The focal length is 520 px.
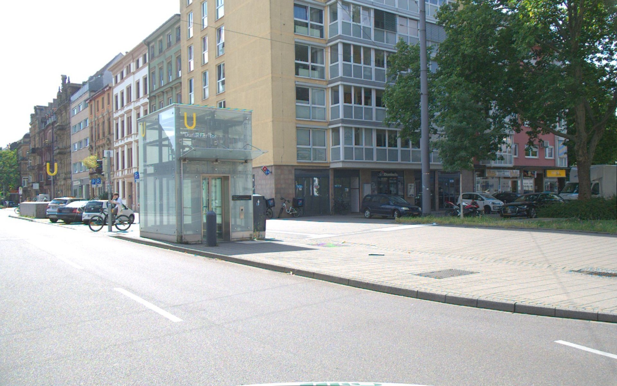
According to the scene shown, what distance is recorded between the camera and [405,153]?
38523 millimetres

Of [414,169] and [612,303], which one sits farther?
[414,169]

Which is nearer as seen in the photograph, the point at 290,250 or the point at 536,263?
the point at 536,263

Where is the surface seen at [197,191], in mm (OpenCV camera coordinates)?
(-3766, 62, 16863)

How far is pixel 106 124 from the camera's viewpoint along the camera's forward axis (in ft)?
222

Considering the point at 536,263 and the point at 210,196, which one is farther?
the point at 210,196

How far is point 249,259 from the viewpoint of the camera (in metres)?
12.5

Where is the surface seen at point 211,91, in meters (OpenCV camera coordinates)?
(-8.02, -7.42, 40.95)

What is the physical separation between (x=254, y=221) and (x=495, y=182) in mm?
34699

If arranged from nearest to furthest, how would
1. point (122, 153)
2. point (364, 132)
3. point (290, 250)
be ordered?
1. point (290, 250)
2. point (364, 132)
3. point (122, 153)

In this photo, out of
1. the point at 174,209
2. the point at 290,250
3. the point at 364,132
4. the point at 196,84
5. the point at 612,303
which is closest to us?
the point at 612,303

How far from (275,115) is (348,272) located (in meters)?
24.3

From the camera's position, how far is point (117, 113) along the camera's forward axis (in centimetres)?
6359

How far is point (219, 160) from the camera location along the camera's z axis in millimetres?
17085

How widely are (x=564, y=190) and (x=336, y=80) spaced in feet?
55.0

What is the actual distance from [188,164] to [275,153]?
17.0m

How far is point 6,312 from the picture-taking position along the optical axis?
7.45 metres

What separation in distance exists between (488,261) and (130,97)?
54.5 metres

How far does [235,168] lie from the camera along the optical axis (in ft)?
58.0

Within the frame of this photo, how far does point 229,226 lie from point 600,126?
2298 centimetres

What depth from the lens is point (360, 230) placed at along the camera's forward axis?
2070 centimetres

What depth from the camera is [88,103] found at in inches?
2959

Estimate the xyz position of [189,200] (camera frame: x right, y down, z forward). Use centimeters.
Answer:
(-400, 34, 1669)
